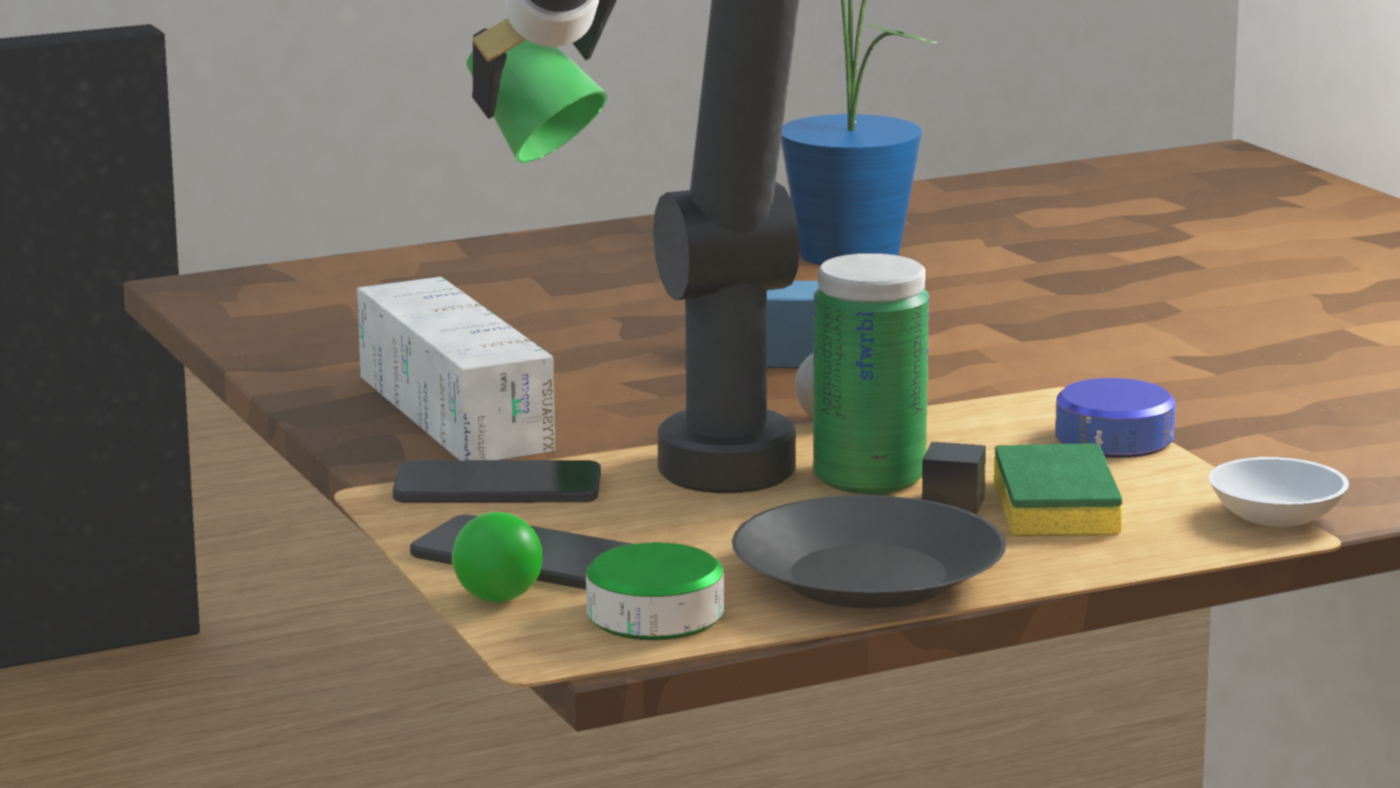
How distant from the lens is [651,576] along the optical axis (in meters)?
1.981

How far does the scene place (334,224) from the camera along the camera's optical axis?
5.364 m

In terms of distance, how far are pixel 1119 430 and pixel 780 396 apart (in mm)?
283

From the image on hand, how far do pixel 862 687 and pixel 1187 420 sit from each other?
5.070 feet

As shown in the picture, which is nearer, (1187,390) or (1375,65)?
(1187,390)

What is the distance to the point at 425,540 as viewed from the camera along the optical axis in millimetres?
2119

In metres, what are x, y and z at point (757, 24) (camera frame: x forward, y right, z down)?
(2.087, 0.037, -0.239)

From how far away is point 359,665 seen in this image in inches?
155.49

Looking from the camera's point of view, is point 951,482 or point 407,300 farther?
point 407,300

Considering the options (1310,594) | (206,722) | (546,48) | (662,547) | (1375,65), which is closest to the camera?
(662,547)

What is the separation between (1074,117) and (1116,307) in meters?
2.218

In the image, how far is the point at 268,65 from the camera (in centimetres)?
532.1

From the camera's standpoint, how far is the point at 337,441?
7.685 feet

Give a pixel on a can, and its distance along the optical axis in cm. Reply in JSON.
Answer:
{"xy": [655, 591], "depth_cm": 196.3}

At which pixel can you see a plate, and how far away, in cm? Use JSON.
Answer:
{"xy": [868, 548], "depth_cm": 211.1}

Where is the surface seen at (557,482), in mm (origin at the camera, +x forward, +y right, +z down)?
(2224, -98, 61)

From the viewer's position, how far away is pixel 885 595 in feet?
6.534

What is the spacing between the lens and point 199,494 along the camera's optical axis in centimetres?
453.7

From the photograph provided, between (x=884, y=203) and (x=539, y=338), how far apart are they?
0.351m
